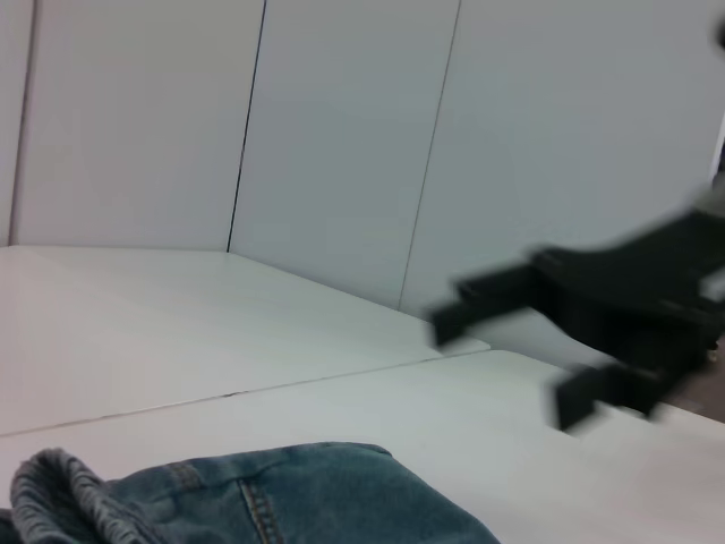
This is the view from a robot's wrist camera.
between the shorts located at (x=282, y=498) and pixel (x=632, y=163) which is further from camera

pixel (x=632, y=163)

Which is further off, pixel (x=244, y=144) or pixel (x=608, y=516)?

pixel (x=244, y=144)

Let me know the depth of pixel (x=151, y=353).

approximately 650 millimetres

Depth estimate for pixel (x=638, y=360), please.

approximately 323 millimetres

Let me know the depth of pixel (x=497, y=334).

approximately 955 millimetres

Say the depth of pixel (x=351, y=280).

approximately 1140 millimetres

